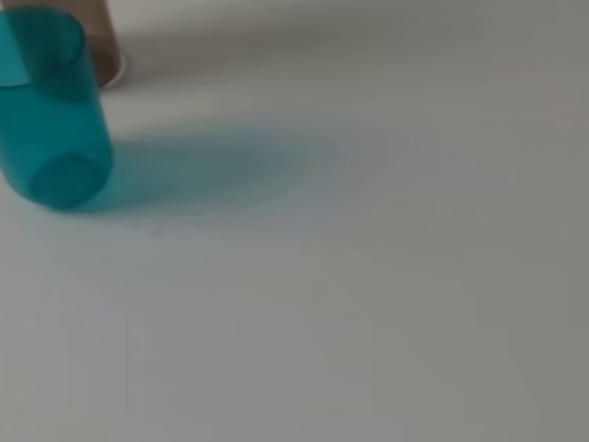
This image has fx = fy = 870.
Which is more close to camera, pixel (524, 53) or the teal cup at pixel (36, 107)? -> The teal cup at pixel (36, 107) sits closer.
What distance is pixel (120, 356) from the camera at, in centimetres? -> I'd estimate 41.8 cm.
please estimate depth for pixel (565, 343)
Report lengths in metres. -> About 0.422 m.
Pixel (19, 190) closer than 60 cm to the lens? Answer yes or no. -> Yes.
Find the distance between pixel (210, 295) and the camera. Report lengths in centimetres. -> 44.2 cm.
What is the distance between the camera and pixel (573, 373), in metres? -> It's roughly 0.411 m from the lens.
